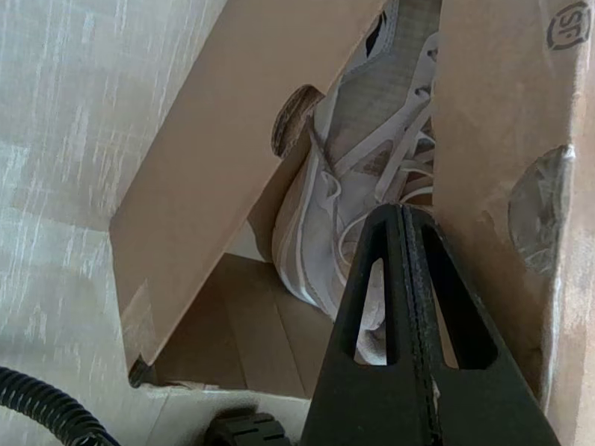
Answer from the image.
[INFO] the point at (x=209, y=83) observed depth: 26.3cm
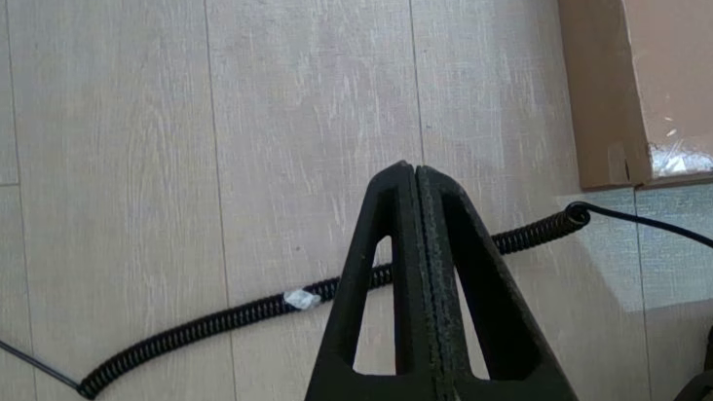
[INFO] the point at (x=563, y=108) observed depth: 61.7cm
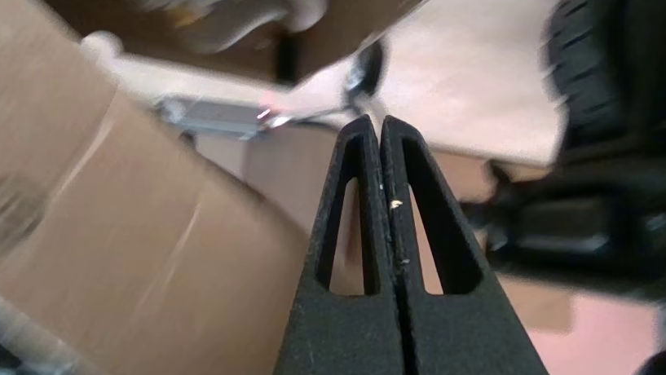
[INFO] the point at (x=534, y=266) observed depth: 37.6cm
